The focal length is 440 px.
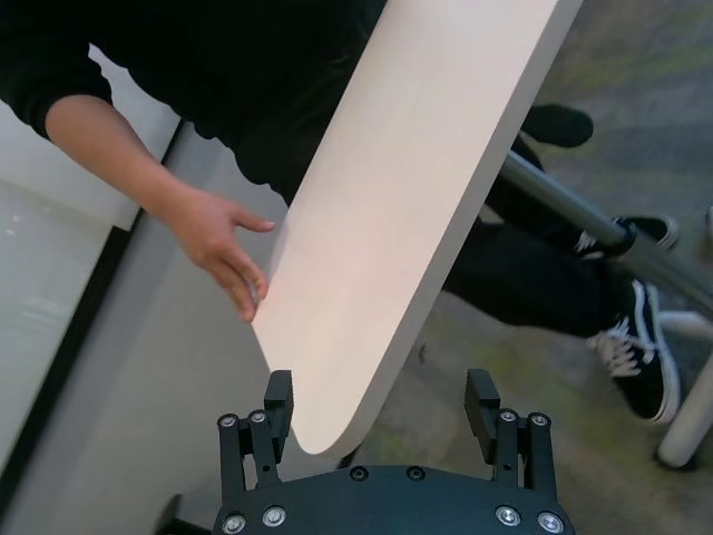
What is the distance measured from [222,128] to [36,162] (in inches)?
29.28

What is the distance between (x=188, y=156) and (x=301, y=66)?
28.16 inches

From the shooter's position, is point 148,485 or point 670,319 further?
point 148,485

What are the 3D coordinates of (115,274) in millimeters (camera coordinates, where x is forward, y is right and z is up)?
(1234, -671, -7)

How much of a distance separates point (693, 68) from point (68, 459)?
2.011 metres

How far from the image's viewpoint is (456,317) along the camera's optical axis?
145.5 cm

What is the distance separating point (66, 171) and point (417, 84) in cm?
110.3

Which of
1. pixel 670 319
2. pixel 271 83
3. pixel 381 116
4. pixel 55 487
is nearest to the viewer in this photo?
pixel 381 116

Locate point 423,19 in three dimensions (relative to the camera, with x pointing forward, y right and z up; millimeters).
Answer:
(427, 71, 249)

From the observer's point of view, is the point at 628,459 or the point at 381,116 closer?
the point at 381,116

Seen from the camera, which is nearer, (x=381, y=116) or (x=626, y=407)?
(x=381, y=116)

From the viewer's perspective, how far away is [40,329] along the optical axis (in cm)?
118.7

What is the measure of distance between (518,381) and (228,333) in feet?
2.868

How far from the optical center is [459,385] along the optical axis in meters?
1.316

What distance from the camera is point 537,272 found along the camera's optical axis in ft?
2.222

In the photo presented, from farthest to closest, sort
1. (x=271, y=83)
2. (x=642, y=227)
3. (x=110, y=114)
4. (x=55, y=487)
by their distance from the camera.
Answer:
(x=55, y=487) > (x=642, y=227) > (x=271, y=83) > (x=110, y=114)

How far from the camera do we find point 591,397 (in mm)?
955

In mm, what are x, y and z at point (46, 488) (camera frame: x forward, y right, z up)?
(1307, -922, -654)

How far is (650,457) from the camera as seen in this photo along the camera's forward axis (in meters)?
0.814

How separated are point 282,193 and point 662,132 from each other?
3.166ft

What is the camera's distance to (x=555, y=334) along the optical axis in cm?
109.5

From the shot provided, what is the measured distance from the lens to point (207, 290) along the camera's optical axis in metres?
1.344

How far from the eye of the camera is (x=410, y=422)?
1.441 metres
